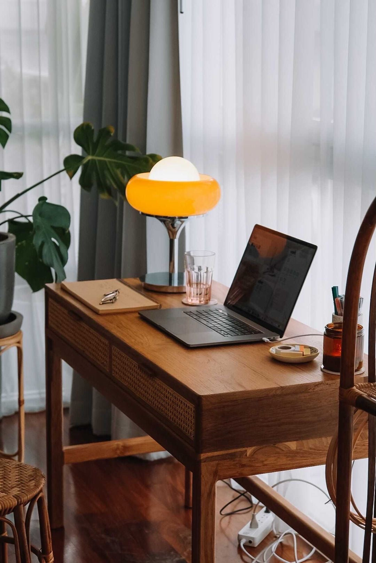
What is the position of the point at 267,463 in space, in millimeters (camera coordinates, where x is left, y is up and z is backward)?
(-158, -361, -1512)

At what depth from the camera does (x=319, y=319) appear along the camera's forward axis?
2221 mm

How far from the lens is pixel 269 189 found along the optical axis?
2391 mm

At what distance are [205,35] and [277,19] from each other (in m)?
0.44

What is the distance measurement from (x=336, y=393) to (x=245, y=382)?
0.19 m

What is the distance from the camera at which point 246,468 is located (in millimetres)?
1486

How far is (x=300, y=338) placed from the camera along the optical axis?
1805 millimetres

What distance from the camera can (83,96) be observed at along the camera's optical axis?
316 cm

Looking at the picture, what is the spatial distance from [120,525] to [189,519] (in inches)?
8.7

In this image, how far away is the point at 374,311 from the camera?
130cm

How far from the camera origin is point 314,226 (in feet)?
7.23

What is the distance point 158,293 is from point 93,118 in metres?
1.13

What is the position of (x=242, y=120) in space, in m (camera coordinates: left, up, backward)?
(-0.18, 0.53, -2.52)

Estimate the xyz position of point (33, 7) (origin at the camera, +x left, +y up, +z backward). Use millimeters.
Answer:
(626, 1112, -3094)

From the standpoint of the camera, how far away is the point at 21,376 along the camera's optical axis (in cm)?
268

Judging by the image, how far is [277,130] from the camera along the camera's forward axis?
90.9 inches

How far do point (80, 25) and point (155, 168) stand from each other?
4.16 feet

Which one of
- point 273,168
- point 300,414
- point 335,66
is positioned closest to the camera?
point 300,414

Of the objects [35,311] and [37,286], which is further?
[35,311]

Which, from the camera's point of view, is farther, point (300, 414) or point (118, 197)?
point (118, 197)

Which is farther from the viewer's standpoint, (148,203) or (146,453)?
(146,453)

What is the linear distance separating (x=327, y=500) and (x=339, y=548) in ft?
3.64

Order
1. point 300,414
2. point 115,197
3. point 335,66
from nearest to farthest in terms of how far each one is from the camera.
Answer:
point 300,414 < point 335,66 < point 115,197
